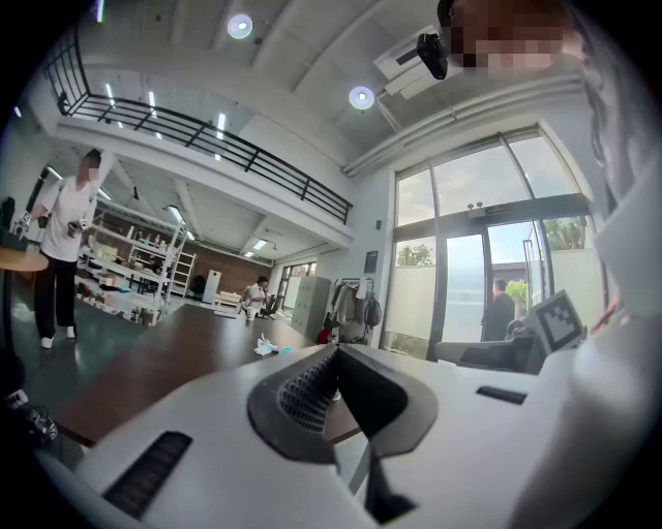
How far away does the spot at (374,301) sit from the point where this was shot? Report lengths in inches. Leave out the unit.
99.8
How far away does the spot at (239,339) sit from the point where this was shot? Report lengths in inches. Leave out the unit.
24.4
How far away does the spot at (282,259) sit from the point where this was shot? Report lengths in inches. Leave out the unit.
227.9
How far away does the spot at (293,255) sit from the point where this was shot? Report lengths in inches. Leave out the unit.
209.7
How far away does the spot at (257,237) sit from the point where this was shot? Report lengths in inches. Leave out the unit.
166.4
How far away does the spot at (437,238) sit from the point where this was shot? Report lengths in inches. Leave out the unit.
93.2
